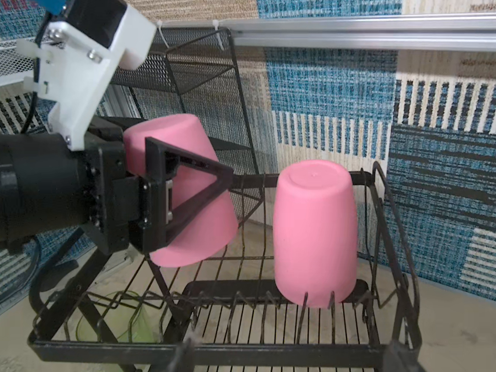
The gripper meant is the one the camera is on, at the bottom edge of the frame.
Prompt: The tilted pink cup located at (202, 236): still ahead of the fingertips after they advance 300 mm in the direction they face?
Response: no

Prompt: What is the remaining forward travel for the fingers to reach the straight pink cup located at (314, 233)? Tell me briefly.
Response: Estimated 131 mm.

Prompt: Quick one: is the straight pink cup located at (314, 233) leftward of the tool tip?
Response: no

